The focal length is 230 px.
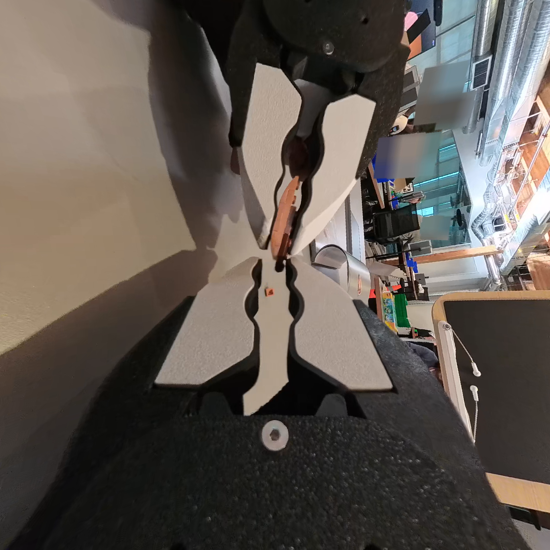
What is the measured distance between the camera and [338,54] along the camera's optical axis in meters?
0.12

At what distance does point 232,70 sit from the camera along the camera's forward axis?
0.11m

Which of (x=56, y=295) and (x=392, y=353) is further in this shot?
(x=56, y=295)

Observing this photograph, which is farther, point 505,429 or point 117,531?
point 505,429

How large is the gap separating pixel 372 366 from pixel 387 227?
169.03 inches

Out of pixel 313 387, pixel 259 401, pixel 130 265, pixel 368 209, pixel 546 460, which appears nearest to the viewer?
pixel 313 387

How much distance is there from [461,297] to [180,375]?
0.58 metres

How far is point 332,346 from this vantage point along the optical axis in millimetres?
75

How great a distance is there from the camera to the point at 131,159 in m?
0.14

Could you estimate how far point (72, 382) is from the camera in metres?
0.10

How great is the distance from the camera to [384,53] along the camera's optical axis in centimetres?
11.7

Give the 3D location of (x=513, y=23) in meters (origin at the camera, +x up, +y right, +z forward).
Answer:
(3.952, 3.741, 3.620)

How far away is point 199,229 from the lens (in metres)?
0.17

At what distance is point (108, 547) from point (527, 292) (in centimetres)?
65.3

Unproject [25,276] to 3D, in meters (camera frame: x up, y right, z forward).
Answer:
(-0.001, -0.100, 0.092)

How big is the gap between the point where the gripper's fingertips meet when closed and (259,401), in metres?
0.13

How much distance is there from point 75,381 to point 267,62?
0.18 m

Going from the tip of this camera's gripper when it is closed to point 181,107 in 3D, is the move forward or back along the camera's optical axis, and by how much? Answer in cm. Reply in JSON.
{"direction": "forward", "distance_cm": 2.7}

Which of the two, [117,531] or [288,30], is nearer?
[117,531]

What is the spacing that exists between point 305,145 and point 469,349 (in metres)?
0.50

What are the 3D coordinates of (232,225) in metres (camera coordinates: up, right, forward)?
(0.043, -0.038, 0.202)

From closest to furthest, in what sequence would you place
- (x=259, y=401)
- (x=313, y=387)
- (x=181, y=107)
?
1. (x=313, y=387)
2. (x=181, y=107)
3. (x=259, y=401)

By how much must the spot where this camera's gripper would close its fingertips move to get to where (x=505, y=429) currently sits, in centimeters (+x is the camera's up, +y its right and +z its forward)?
(-26.5, 38.4, 23.9)

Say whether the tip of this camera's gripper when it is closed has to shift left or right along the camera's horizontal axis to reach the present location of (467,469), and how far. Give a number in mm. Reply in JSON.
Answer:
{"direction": "right", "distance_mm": 41}

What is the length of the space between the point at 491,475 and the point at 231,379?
553 millimetres

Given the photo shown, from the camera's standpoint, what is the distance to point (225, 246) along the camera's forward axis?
19.1 cm

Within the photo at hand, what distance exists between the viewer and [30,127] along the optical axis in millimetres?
99
